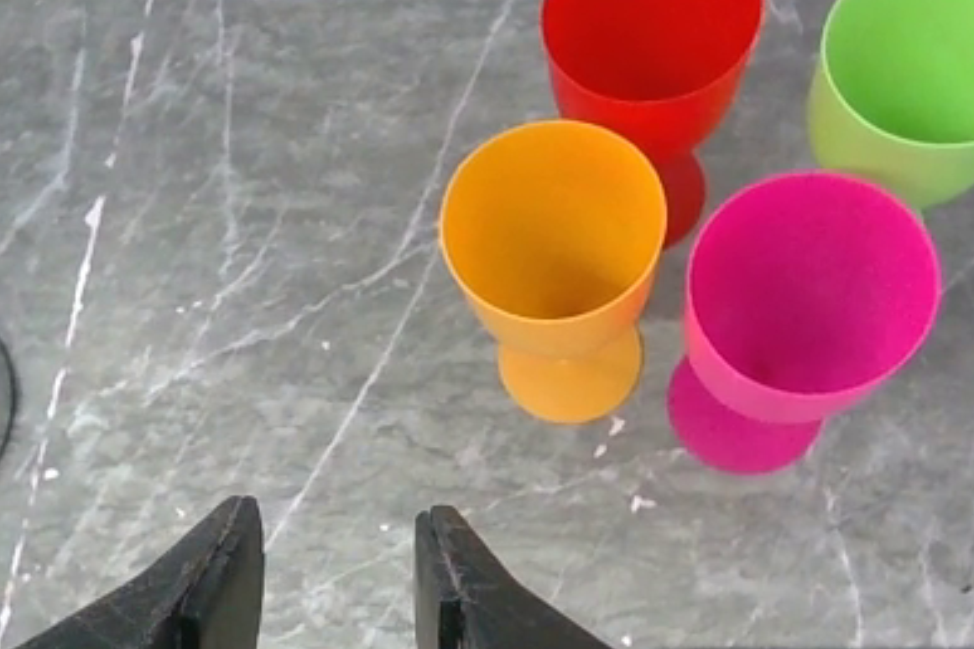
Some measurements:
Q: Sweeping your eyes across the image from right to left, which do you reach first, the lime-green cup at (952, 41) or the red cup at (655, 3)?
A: The lime-green cup.
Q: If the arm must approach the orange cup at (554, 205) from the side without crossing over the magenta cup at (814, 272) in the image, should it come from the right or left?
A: Left.
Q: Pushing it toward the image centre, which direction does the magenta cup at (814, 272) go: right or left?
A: Left.
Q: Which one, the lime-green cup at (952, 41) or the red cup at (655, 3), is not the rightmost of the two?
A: The red cup.
